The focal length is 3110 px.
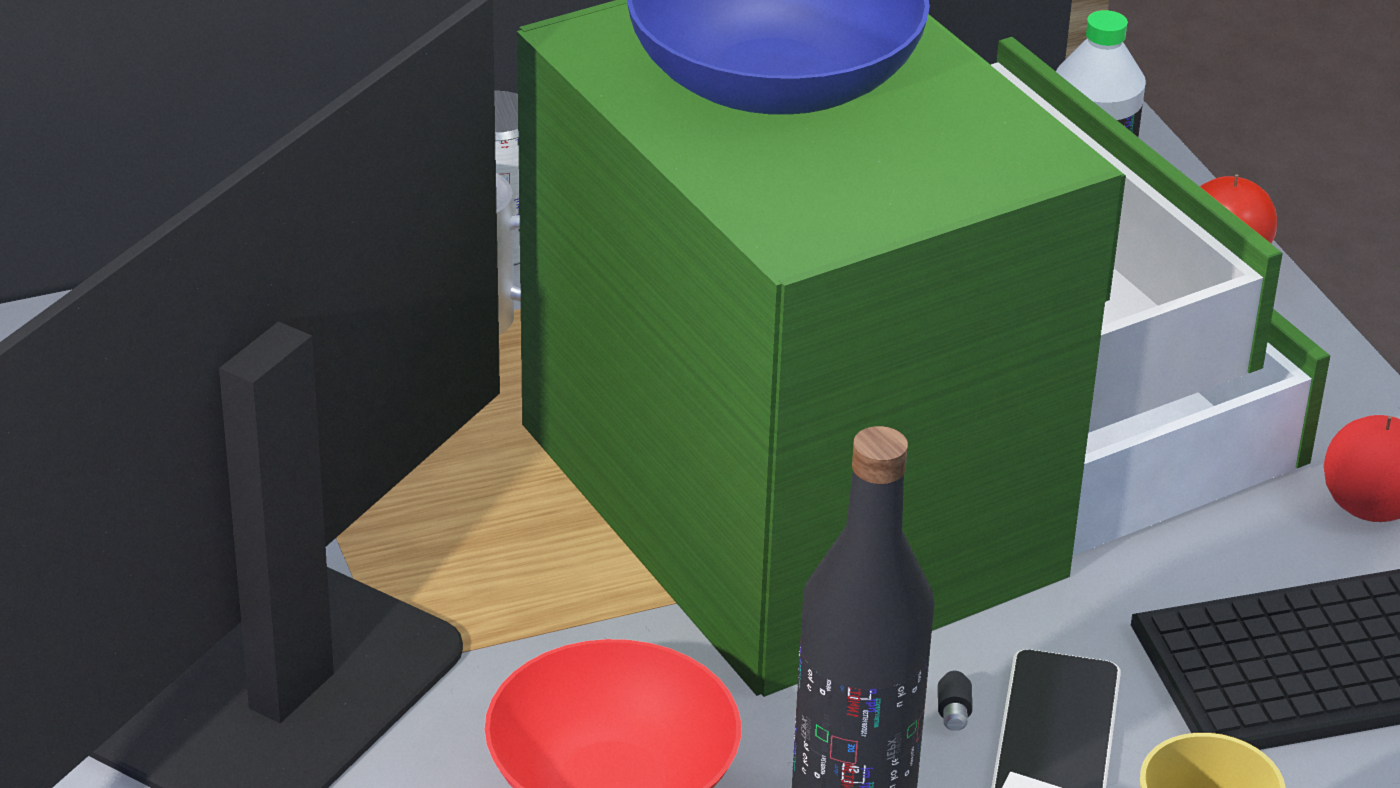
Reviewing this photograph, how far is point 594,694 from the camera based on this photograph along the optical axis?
197.1 centimetres

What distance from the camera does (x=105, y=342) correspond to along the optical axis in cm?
169.9

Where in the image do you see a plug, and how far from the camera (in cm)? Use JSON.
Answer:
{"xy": [954, 700], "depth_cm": 197.7}

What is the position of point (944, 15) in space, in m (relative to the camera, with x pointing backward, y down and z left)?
(-2.651, -0.322, -0.208)

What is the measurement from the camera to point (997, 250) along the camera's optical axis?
188.1 cm

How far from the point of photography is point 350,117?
183.2cm

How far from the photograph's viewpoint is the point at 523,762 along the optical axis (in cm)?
192.7

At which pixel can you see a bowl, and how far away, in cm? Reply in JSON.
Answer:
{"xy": [779, 48], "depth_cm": 200.2}

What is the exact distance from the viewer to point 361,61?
2458mm

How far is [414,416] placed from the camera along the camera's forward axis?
2022mm

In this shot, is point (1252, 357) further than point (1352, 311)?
No

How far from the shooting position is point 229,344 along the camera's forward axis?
71.06 inches

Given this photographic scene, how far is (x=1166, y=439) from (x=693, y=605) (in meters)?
0.339

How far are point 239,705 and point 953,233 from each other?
0.542 metres

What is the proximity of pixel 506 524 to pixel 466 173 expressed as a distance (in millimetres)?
279

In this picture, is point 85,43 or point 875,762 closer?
point 875,762

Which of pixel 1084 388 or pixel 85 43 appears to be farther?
pixel 85 43

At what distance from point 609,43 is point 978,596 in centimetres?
43.7

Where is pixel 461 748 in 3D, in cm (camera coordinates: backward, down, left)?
(-195.8, 22.3, 15.0)
